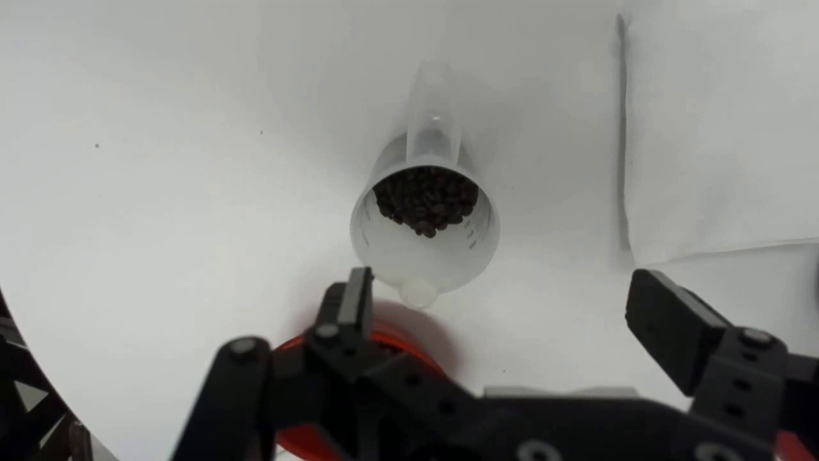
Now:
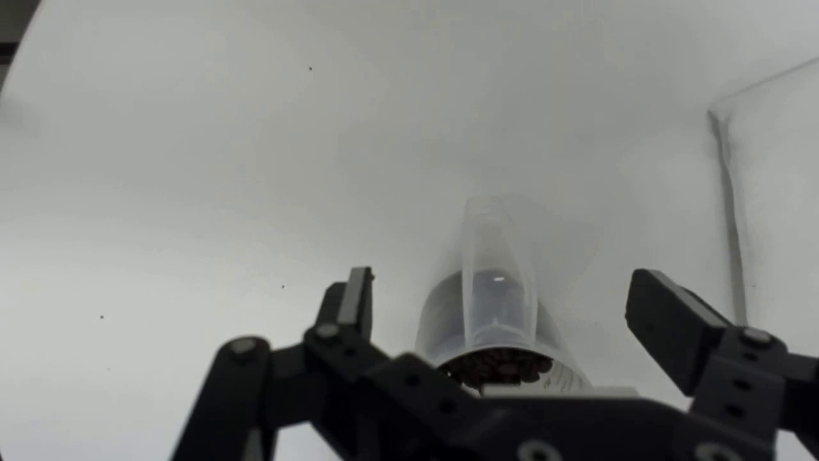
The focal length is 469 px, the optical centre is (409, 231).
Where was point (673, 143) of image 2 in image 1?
[587, 38]
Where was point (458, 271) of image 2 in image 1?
[405, 128]
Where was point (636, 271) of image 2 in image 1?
on the gripper
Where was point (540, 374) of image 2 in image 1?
[463, 217]
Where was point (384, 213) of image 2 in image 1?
[351, 74]
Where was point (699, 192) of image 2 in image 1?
[603, 83]
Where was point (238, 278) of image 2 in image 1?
[220, 121]
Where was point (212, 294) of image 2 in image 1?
[197, 133]
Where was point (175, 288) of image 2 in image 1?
[164, 124]
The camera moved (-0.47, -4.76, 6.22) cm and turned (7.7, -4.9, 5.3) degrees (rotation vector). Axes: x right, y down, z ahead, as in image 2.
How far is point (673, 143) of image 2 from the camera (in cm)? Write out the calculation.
Match in image 1: (587, 38)
Lens distortion: small
With the camera's turn undone = (587, 38) rotated by (-7.7, 4.9, -5.3) degrees = (609, 86)
Parallax in x = 609 - 673 = -64 px
Pixels from centre = 609 - 409 = 200 px
Depth = (focal length × move right - pixels from centre × move ahead) / parallax = (469 × (-0.47) - 200 × 6.22) / (-64) = (-220.43 - 1244) / (-64) = -1464.43 / (-64) = 22.9 cm
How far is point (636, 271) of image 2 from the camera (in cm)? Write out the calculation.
Match in image 1: it moves with the camera, so can't triangulate
Depth by eye ≈ 15.4 cm
